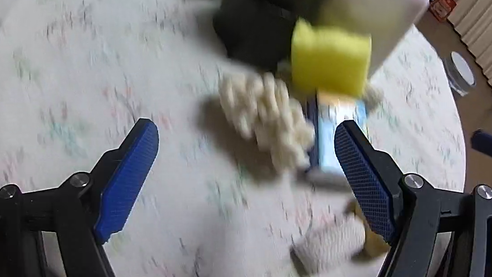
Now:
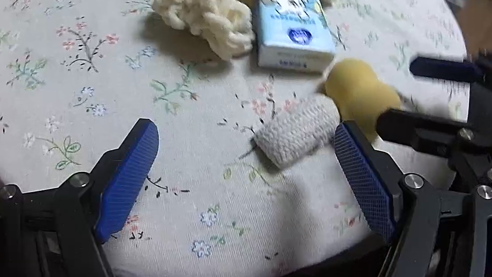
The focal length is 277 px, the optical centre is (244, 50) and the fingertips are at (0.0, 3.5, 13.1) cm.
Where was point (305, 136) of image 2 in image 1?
[334, 250]
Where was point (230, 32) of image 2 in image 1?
[297, 155]
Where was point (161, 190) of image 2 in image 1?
out of view
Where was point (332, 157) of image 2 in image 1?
[348, 265]
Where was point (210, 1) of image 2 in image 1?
[288, 125]
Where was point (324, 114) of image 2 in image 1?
[352, 232]
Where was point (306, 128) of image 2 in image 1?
[336, 243]
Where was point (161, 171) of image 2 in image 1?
[209, 269]
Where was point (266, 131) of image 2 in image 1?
[303, 241]
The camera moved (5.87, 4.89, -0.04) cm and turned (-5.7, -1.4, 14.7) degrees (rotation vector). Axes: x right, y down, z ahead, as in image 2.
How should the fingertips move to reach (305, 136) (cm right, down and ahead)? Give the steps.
In image 1: (334, 250)
Lens distortion: too large to triangulate
Depth by eye ≈ 14.1 cm
Right of the camera ≈ 3.3 cm
Down from the camera ≈ 4.6 cm
From the fingertips = (right, down, depth) - fingertips = (3.3, 4.6, 14.1) - (0.0, 3.5, 13.1) = (3.3, 1.1, 1.0) cm
Between the fingers? maybe
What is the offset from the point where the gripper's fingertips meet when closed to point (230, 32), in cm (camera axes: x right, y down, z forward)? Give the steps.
In image 1: (297, 155)
Lens distortion: small
Without the rotation = (297, 155) rotated by (5.7, 1.4, -14.7) degrees = (323, 108)
Shift in x = 323 - 230 = 93 px
Pixels from centre = 323 - 244 = 79 px
Depth = (focal length × move right - pixels from centre × move ahead) / shift = (277 × 5.87 - 79 × (-0.04)) / 93 = (1625.99 - (-3.16)) / 93 = 1629.15 / 93 = 17.5 cm
Right of the camera = (x - centre x) × depth / focal length = (230 - 244) × 17.5 / 277 = -0.9 cm
Down from the camera = (y - centre y) × depth / focal length = (32 - 50) × 17.5 / 277 = -1.1 cm
From the fingertips = (right, down, depth) - fingertips = (-0.9, -1.1, 17.5) - (0.0, 3.5, 13.1) = (-0.9, -4.6, 4.4) cm
Between the fingers? no
